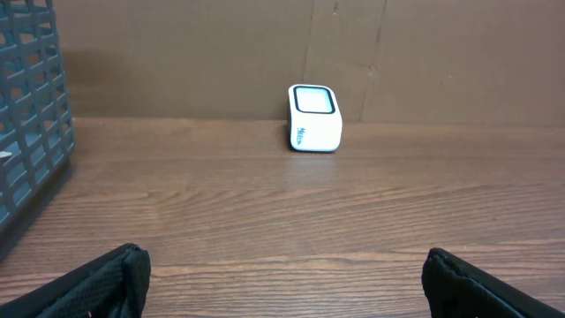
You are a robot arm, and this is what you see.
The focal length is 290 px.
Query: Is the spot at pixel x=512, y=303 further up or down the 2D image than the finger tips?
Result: down
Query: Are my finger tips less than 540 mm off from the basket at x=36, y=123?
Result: yes
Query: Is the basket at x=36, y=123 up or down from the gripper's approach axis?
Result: down
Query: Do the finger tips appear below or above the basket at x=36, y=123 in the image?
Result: below
